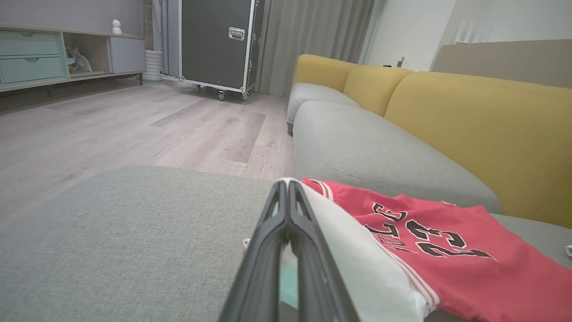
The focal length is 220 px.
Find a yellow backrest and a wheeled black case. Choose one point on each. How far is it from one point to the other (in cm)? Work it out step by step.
Yellow backrest: at (469, 125), depth ≈ 82.9 cm
Wheeled black case: at (219, 42), depth ≈ 217.6 cm
Gap across the image ≈ 178.4 cm
Depth gap = 217.6 − 82.9 = 134.7 cm
Total distance = √(gap across the image² + depth gap²) = √(178.4² + 134.7²) = 223.5 cm
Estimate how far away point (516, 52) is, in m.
0.965
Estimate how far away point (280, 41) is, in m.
3.147
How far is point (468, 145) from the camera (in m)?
0.818
